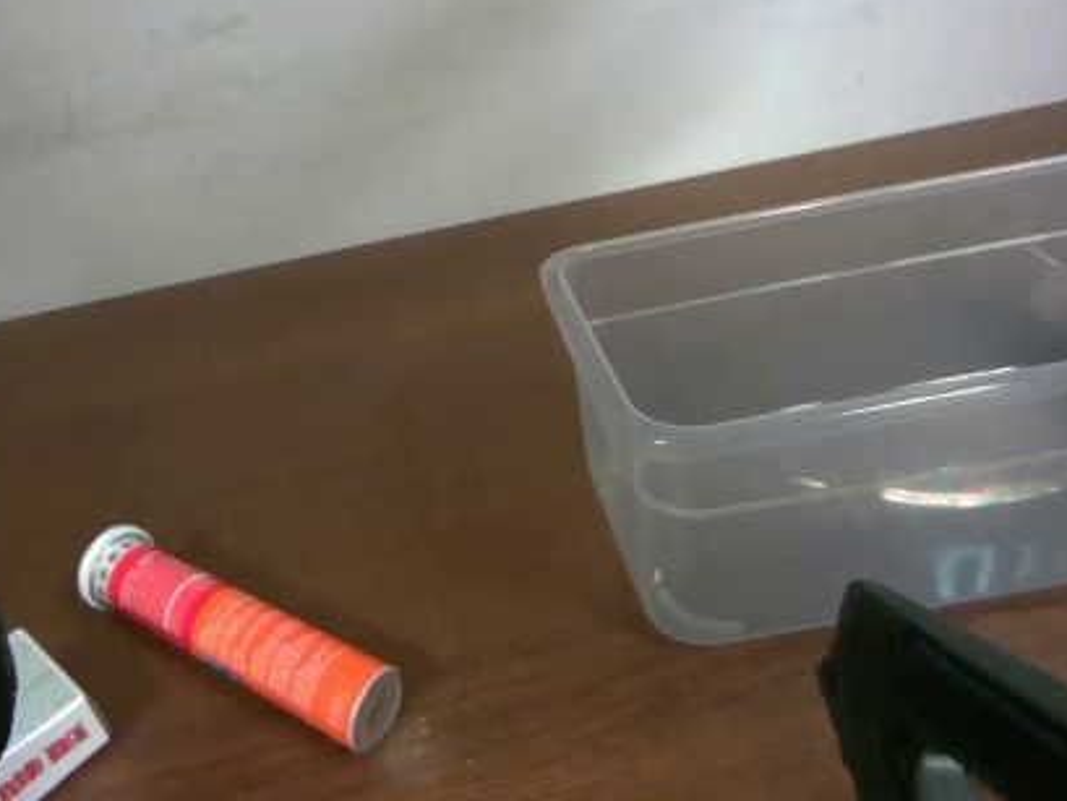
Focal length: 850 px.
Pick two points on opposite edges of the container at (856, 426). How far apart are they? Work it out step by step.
Real size ≈ 16.1 cm
Edge pixels: (898, 185), (970, 599)
Apparent size = √((970 - 898)² + (599 - 185)²) = 420 px
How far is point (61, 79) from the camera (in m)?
0.55
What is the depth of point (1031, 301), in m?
0.36
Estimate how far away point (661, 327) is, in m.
0.35
